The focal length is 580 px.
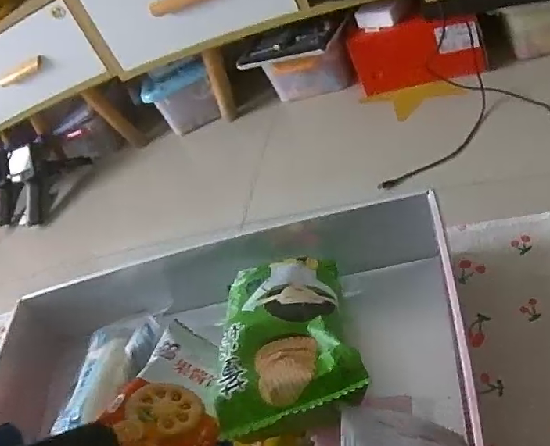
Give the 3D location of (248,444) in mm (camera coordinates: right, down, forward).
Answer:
(-12, 88, 223)

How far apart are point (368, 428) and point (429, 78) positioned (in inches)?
34.83

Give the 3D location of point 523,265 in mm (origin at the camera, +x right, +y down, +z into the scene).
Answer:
(120, 18, 266)

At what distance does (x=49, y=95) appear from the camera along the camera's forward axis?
1.138 m

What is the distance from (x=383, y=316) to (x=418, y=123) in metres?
0.701

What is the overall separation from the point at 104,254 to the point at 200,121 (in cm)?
34.1

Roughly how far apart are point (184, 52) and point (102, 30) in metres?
0.161

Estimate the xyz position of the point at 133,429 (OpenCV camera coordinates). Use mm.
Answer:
(-60, 82, 224)

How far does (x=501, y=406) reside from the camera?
0.722 feet

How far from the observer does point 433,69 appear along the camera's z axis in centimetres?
96.1

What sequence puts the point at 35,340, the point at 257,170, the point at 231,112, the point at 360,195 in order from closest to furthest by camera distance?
1. the point at 35,340
2. the point at 360,195
3. the point at 257,170
4. the point at 231,112

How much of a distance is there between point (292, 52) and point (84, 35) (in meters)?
0.394

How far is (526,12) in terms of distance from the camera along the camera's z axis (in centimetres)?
87.8

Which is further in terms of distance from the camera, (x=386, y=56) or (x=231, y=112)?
(x=231, y=112)

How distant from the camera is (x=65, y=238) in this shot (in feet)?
3.737

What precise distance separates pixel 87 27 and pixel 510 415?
1.019m

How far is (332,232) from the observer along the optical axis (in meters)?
0.283

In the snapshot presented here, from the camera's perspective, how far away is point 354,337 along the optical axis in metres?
0.274

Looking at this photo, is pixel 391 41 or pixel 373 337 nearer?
pixel 373 337

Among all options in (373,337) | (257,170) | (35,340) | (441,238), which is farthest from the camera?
(257,170)

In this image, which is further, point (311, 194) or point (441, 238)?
point (311, 194)

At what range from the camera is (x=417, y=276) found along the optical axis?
0.929 ft

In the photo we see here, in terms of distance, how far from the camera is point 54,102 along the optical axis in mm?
1149
